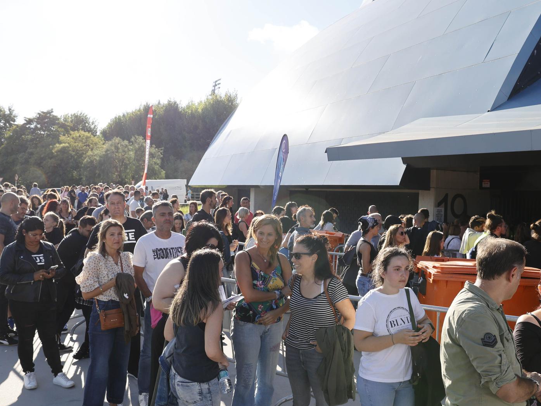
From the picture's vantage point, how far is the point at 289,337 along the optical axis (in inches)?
154

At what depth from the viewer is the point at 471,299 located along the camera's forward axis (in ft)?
8.25

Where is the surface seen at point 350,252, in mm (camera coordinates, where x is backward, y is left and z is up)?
(-6960, -1193, -737)

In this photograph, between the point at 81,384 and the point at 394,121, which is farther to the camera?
the point at 394,121

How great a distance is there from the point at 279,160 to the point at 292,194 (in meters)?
11.3

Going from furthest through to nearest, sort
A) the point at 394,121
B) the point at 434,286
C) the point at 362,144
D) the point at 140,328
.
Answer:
the point at 394,121, the point at 362,144, the point at 434,286, the point at 140,328

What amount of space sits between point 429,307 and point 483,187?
8874 mm

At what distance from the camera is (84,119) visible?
6527 cm

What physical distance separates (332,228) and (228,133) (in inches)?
620

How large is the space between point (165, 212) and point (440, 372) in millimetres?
3164

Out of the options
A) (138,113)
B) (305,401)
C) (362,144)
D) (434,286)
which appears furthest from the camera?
(138,113)

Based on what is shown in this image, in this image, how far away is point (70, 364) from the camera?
20.6 ft

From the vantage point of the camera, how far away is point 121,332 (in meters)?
4.70

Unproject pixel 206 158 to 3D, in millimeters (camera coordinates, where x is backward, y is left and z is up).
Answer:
(-26337, 3527, 2436)

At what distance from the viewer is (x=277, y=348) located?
168 inches

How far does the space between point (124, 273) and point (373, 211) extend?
647cm

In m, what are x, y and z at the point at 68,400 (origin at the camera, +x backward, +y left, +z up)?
(-5.15, 2.21, -2.17)

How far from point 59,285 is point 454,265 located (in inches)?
207

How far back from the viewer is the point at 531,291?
5.53 meters

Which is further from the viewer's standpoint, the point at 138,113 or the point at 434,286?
the point at 138,113

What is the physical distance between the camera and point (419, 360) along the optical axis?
3.26m

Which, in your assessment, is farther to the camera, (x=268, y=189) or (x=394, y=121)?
(x=268, y=189)

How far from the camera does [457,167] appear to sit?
13.2m
